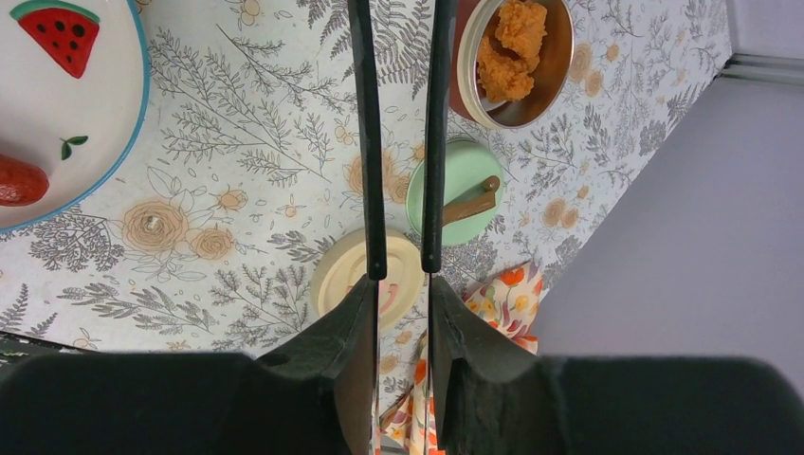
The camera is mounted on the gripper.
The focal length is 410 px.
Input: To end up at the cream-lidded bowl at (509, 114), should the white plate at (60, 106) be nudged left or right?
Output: Right.
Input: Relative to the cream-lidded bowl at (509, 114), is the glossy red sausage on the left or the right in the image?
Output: Left.
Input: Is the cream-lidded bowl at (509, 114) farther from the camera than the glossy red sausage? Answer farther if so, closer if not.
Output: Farther.
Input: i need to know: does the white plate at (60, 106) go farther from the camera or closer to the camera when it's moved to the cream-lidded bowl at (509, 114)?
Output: Farther.
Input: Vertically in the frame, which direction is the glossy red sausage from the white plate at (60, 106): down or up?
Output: Down.
